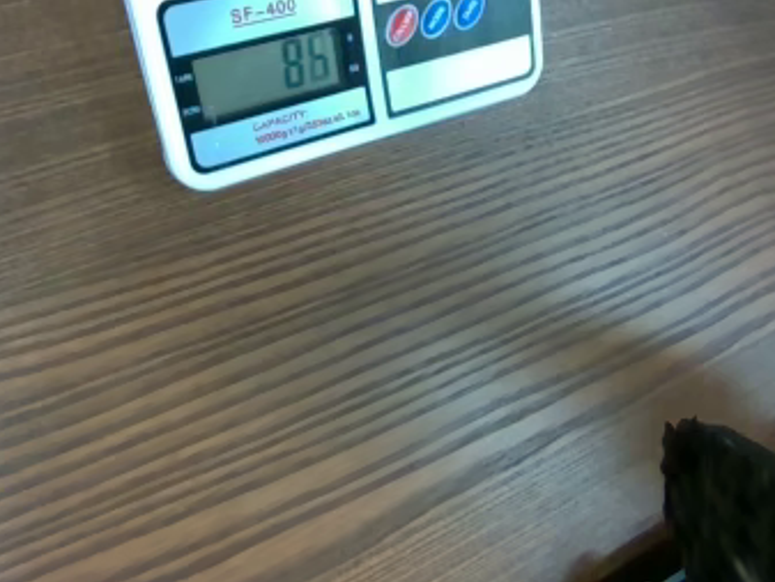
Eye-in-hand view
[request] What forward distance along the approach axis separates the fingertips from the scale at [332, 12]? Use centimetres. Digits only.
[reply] 17.8
